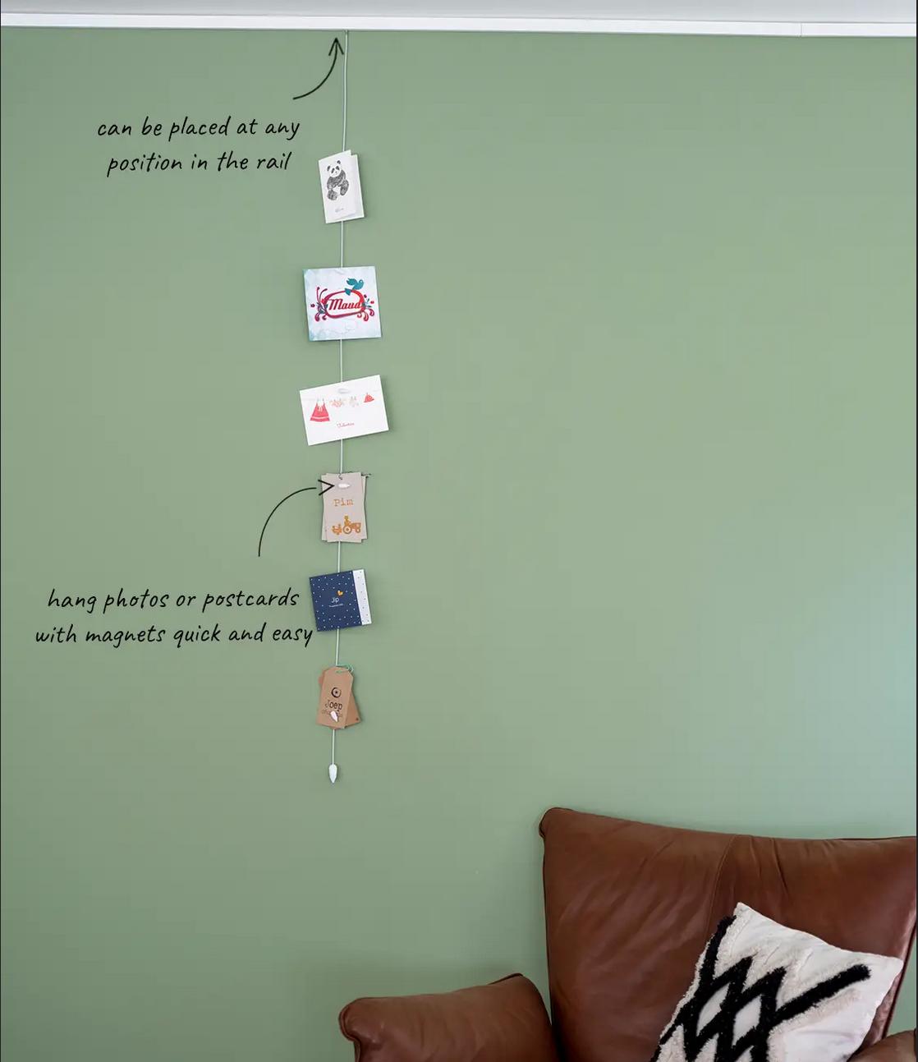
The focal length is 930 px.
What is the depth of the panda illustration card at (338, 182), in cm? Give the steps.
Opposite edges: (339, 152), (347, 222)
Actual size: about 15.1 cm
Size in the image = sqrt((347 - 339)^2 + (222 - 152)^2) = 70 px
Distance from the camera = focal length * actual size / size in the image = 930 * 15.1 / 70 = 200.6 cm
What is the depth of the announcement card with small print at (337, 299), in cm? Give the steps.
Opposite edges: (305, 304), (379, 304)
Actual size: about 15.9 cm
Size in the image = 379 - 305 = 74 px
Distance from the camera = focal length * actual size / size in the image = 930 * 15.9 / 74 = 199.8 cm
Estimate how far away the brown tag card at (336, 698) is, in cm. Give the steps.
Opposite edges: (337, 666), (337, 730)
Actual size: about 13.5 cm
Size in the image = 730 - 666 = 64 px
Distance from the camera = focal length * actual size / size in the image = 930 * 13.5 / 64 = 196.2 cm
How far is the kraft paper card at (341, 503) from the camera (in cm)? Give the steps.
Opposite edges: (344, 473), (345, 543)
Actual size: about 15.1 cm
Size in the image = sqrt((345 - 344)^2 + (543 - 473)^2) = 70 px
Distance from the camera = focal length * actual size / size in the image = 930 * 15.1 / 70 = 200.6 cm
